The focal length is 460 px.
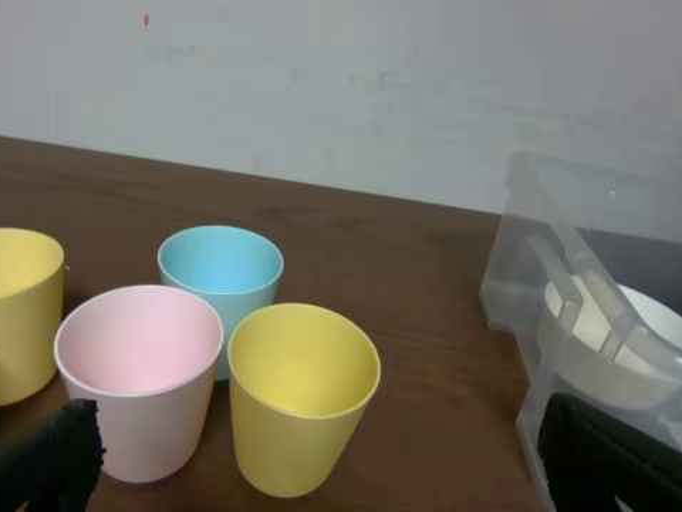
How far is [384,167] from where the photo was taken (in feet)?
1.96

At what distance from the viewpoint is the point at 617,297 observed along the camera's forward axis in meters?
0.23

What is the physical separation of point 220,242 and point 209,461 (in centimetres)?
13.9

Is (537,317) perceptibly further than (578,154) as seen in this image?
No

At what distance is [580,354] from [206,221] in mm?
364

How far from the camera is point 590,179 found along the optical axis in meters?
0.39

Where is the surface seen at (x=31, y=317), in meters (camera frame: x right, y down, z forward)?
(-0.172, 0.034, 0.244)

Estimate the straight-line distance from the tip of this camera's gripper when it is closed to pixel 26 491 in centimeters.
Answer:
5.0

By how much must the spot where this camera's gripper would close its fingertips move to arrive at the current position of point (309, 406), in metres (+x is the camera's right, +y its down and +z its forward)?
(-0.013, 0.057, 0.184)

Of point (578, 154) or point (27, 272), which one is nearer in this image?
point (27, 272)

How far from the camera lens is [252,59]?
0.52m

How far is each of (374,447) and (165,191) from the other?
37.7 centimetres

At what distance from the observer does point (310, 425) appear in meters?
0.20

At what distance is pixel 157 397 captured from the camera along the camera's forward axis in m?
0.19

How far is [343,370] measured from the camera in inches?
10.05

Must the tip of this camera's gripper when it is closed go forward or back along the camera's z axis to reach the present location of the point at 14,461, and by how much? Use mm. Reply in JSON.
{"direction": "back", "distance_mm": 29}

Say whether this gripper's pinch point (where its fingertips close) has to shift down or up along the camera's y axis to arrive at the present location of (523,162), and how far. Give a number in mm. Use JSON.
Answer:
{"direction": "up", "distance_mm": 110}

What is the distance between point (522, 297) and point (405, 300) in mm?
102

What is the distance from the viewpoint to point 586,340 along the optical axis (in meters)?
0.27

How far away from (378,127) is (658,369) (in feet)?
1.42

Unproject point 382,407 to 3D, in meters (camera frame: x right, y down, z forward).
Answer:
(0.028, 0.104, 0.319)

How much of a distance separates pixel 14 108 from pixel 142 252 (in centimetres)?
31.6

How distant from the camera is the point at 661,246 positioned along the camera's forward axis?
0.42 m

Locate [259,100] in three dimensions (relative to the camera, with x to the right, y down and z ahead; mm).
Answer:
(-99, -186, 548)

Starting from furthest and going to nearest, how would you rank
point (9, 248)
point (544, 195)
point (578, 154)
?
1. point (578, 154)
2. point (544, 195)
3. point (9, 248)

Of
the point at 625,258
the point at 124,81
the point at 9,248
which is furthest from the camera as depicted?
the point at 124,81
